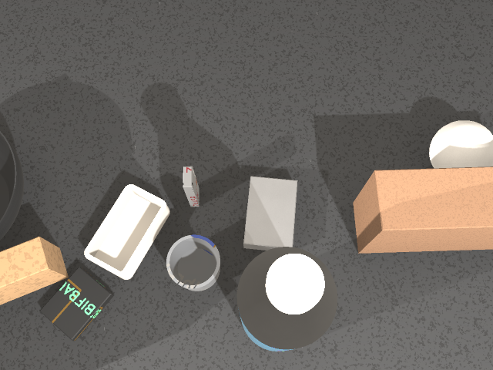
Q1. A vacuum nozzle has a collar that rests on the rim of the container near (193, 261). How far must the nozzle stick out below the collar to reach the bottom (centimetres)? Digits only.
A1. 3.4

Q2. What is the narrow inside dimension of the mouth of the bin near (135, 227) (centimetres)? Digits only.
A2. 3.6

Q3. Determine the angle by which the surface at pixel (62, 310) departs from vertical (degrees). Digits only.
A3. 90

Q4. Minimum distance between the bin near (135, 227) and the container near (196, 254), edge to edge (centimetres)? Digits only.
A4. 2.8

